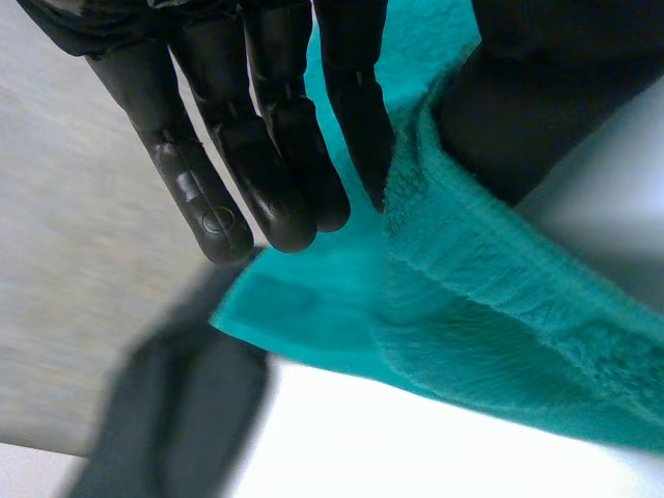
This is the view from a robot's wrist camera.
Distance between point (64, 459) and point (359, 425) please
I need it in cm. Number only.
53.2

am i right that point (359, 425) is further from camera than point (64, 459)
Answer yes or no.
no

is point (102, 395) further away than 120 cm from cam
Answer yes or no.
no

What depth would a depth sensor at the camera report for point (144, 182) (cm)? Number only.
59.4

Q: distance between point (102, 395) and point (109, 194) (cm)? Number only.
29.5

